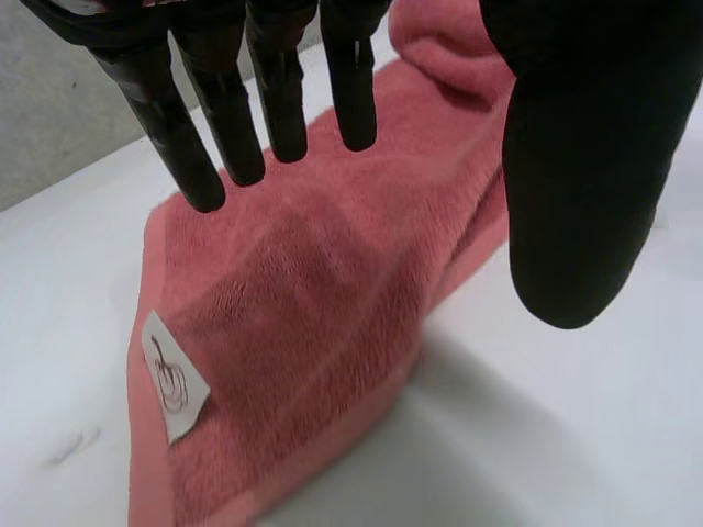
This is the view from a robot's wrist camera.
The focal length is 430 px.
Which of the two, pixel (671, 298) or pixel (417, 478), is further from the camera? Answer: pixel (671, 298)
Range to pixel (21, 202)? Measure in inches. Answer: approx. 24.3 inches
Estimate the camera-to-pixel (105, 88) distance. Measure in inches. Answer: approx. 24.5 inches
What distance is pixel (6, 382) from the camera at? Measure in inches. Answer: approx. 10.2 inches
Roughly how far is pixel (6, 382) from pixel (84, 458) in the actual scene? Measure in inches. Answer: approx. 3.9 inches
